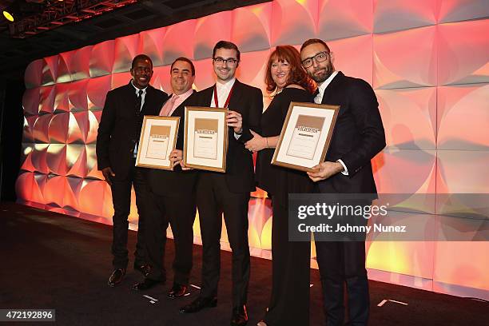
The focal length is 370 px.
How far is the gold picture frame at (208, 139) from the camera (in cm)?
220.3
